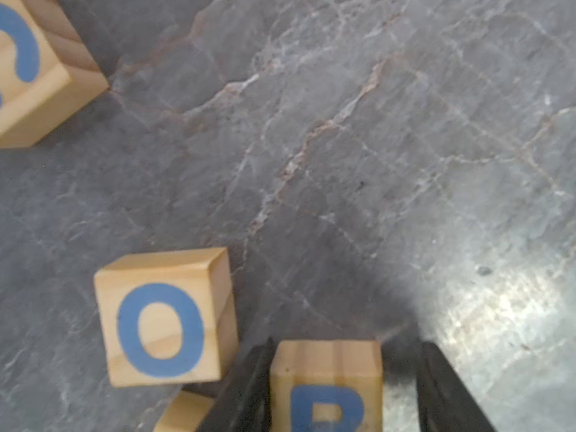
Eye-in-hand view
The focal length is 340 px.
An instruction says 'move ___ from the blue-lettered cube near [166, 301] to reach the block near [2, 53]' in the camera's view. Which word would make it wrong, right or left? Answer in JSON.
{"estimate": "right"}
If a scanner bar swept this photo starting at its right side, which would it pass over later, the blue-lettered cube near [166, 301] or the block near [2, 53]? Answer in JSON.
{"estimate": "the block"}
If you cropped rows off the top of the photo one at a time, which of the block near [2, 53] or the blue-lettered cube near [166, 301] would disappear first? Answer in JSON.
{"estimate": "the block"}
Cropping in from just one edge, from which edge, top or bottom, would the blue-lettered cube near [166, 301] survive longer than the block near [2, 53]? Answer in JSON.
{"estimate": "top"}
